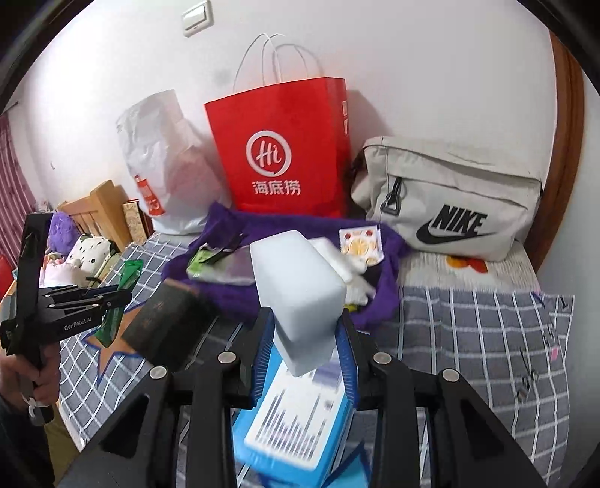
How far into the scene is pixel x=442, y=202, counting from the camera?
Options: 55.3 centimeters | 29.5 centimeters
29.5 centimeters

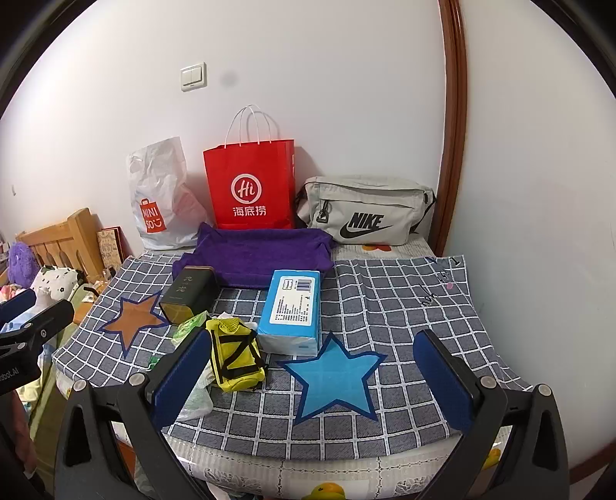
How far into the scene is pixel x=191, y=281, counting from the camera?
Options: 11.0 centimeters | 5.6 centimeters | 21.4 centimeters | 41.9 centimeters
41.9 centimeters

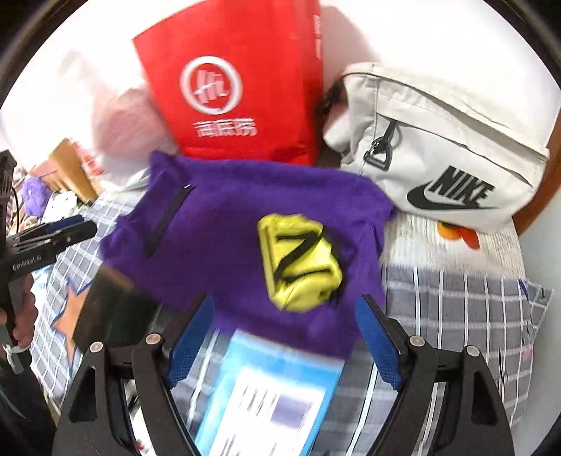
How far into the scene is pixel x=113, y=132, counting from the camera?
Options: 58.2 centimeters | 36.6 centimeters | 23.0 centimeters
23.0 centimeters

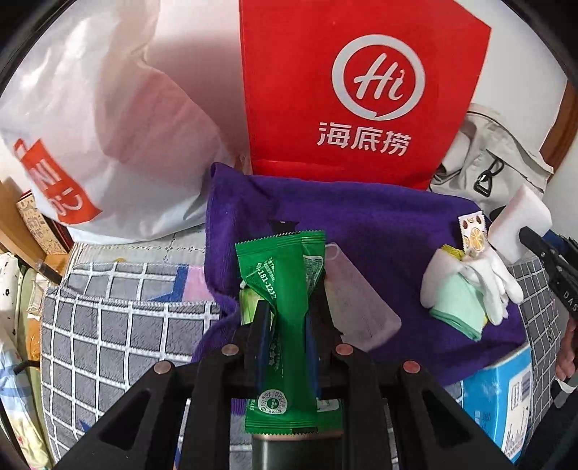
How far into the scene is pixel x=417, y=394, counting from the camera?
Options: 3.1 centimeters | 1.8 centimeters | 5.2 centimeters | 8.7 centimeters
5.2 centimeters

